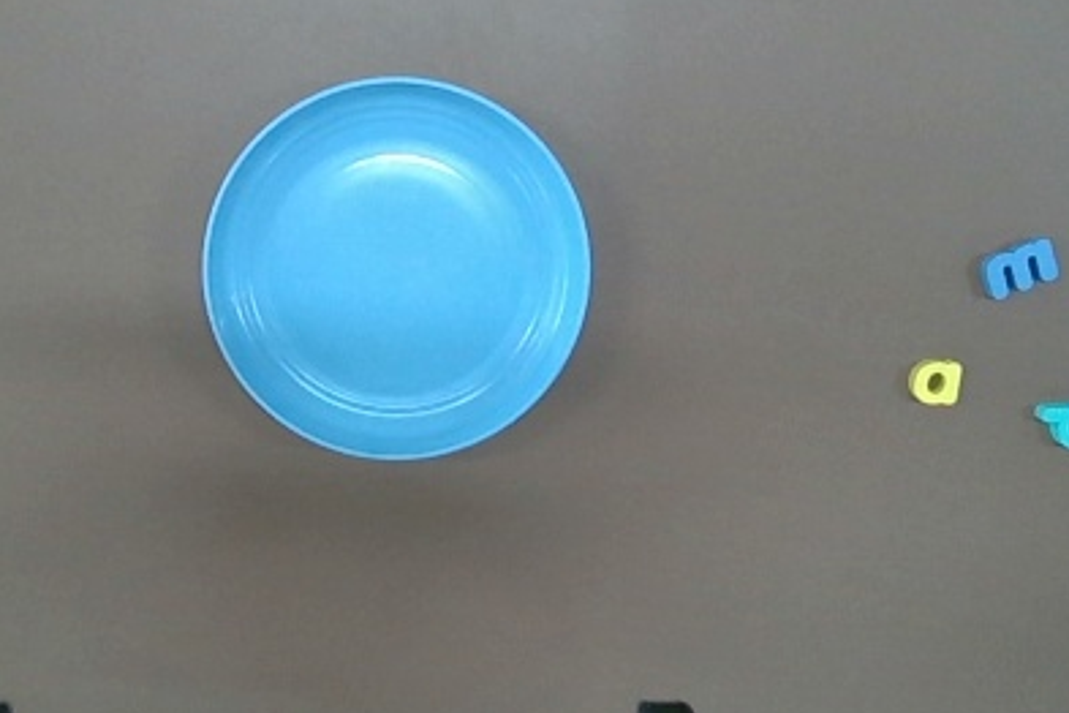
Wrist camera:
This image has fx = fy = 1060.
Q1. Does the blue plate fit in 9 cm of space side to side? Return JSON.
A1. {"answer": false}

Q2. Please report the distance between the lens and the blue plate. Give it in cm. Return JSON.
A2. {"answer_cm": 54.9}

